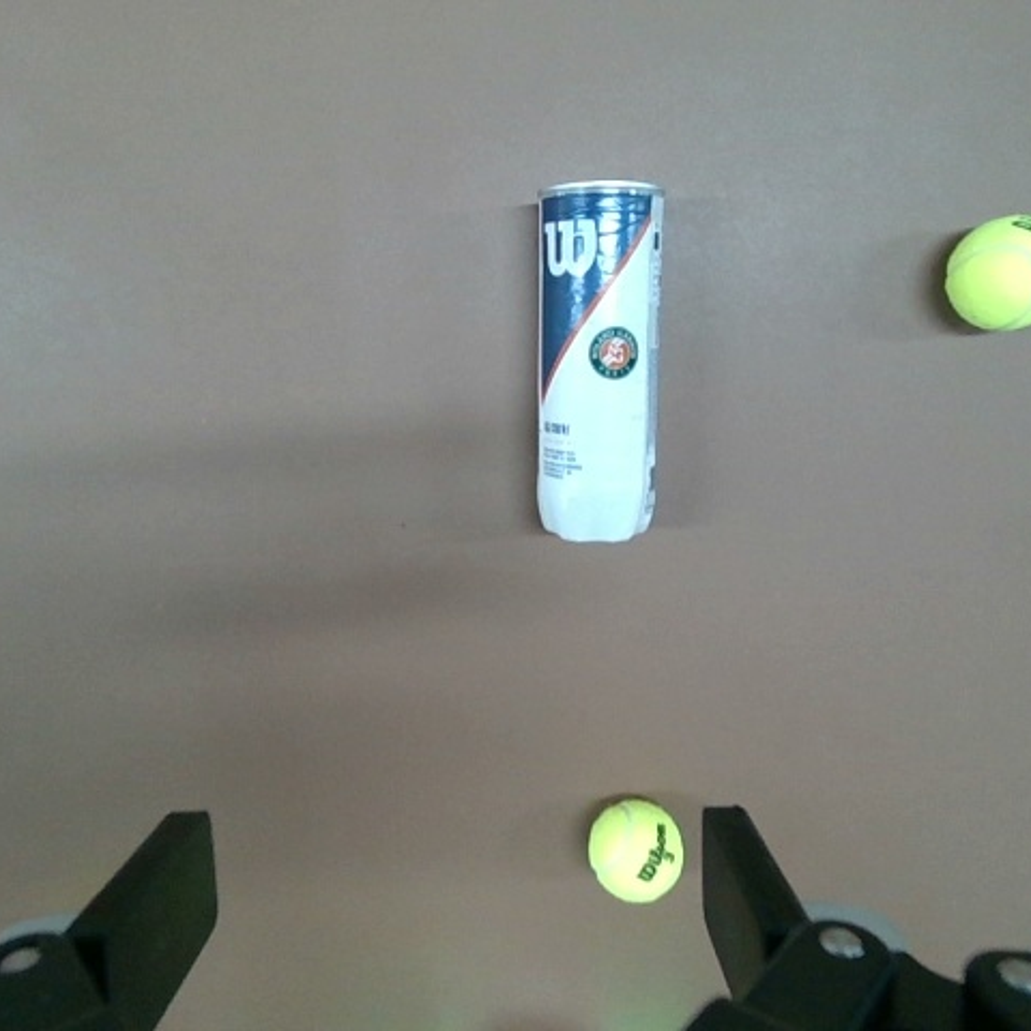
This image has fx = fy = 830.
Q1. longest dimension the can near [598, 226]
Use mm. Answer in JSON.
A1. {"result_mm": 208}

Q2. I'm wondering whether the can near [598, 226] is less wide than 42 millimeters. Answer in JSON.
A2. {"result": false}

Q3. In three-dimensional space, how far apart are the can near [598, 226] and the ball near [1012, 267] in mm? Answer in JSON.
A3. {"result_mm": 239}

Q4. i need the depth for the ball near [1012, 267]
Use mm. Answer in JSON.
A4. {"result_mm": 471}

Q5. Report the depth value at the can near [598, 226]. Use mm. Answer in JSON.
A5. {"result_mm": 465}

